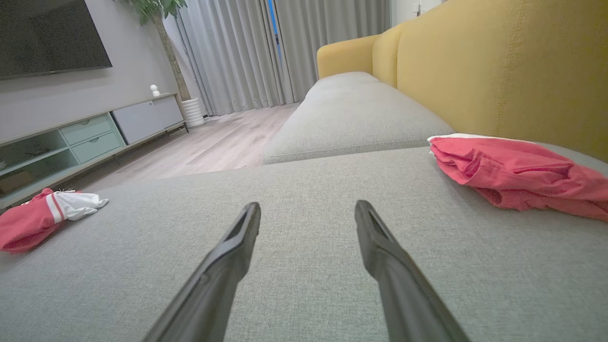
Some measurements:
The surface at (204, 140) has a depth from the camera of 2.44 meters.
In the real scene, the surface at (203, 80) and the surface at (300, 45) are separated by 1.62 meters, point to point.
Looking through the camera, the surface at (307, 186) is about 0.35 meters away.
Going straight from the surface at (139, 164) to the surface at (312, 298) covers 2.42 meters.
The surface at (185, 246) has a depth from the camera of 0.28 meters.
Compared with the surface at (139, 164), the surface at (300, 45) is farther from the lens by 1.19 meters.
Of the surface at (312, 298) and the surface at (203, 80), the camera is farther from the surface at (203, 80).
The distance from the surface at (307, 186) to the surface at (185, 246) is 0.18 meters.
